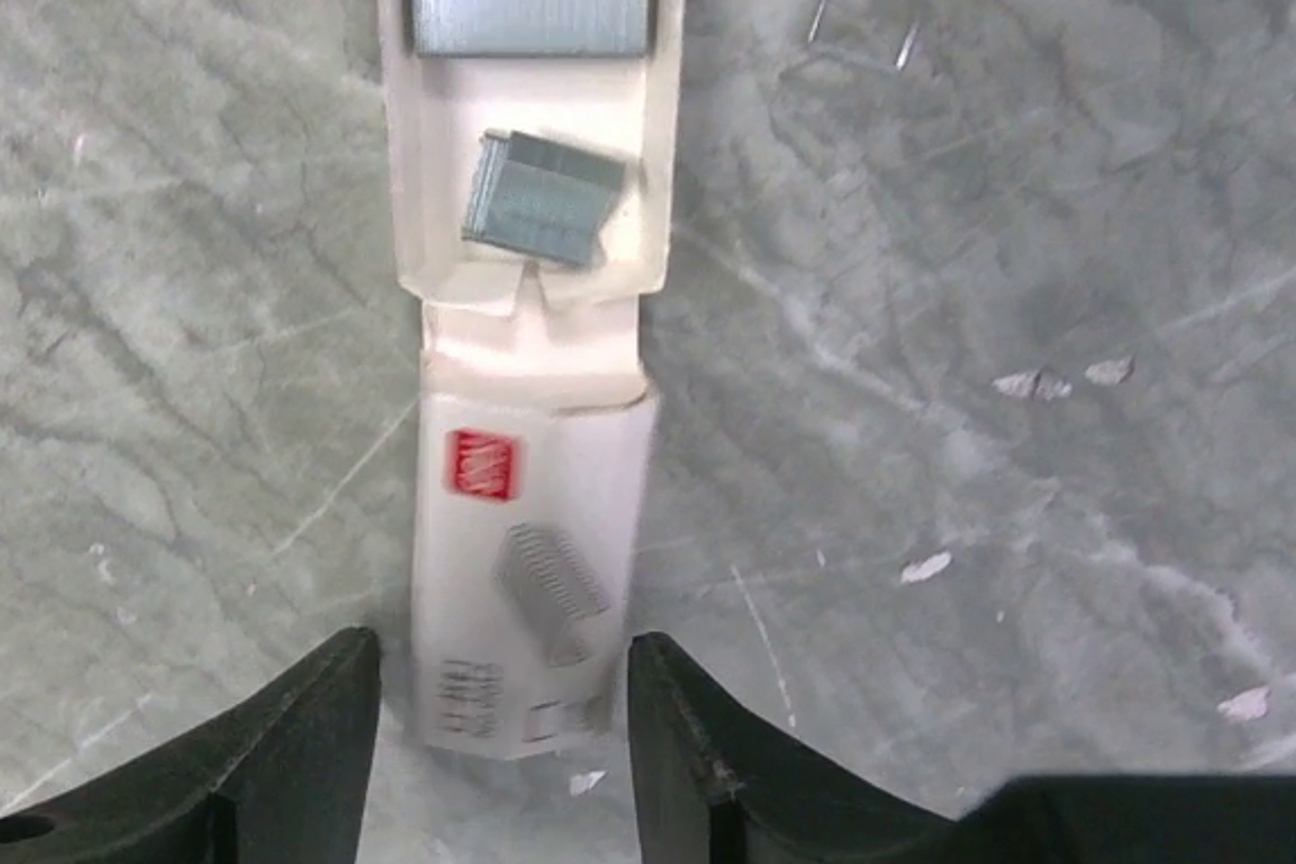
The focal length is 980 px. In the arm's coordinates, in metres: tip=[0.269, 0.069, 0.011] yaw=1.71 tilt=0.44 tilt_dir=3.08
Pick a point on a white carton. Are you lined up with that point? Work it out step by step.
White carton: pixel (538, 391)
Going straight down, the gripper lands at: (501, 655)
Error right in the picture ≈ 0.004 m
Error up in the picture ≈ 0.045 m
Picture right, in the arm's axes = (cos(yaw), sin(yaw)) = (cos(1.71), sin(1.71)) = (-0.139, 0.990)
Picture up, in the arm's axes = (-sin(yaw), cos(yaw)) = (-0.990, -0.139)
Move = error right * picture right + error up * picture up = 0.004 * (-0.139, 0.990) + 0.045 * (-0.990, -0.139) = (-0.045, -0.002) m
Target = tip + move = (0.269, 0.069) + (-0.045, -0.002) = (0.224, 0.067) m
Distance to move = sqrt((-0.045)^2 + (-0.002)^2) = 0.045 m
Lined up (within 0.02 m)? 0.045 >= 0.02, so no
